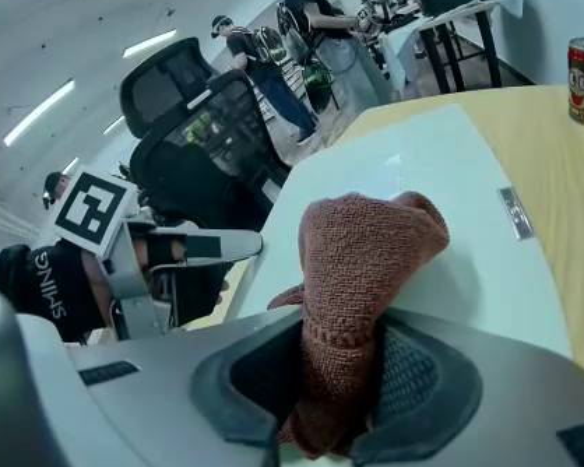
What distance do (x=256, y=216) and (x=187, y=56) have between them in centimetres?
57.6

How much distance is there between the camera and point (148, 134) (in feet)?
1.569

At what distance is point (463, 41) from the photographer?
1555 mm

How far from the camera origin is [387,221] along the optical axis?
76 millimetres

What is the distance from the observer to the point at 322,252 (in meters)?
0.082

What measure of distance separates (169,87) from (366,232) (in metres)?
0.663

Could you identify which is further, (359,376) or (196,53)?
(196,53)

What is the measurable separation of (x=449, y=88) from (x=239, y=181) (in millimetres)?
1509

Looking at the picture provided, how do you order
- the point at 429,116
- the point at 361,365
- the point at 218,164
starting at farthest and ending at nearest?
the point at 218,164, the point at 429,116, the point at 361,365

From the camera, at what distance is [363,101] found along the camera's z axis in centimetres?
124.9

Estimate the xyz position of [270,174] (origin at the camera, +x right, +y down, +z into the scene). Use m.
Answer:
(-0.085, -0.218, 0.771)

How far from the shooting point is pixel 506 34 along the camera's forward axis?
0.599 m

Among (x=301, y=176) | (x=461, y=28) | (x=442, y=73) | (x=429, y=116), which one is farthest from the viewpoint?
(x=461, y=28)

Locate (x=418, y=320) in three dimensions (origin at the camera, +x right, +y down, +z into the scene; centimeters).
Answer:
(5.2, 4.0, 7.9)

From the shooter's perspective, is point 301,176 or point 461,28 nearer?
point 301,176

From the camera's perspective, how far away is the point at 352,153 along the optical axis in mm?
230

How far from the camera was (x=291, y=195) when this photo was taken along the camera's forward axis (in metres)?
0.266

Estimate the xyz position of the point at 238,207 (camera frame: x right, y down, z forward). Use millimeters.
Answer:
(-198, -91, 778)

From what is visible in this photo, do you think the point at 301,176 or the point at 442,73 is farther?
the point at 442,73

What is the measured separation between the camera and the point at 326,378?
0.266 ft

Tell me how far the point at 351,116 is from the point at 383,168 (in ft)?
8.226

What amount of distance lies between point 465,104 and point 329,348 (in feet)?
1.207

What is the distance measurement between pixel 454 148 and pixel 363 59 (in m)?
1.411
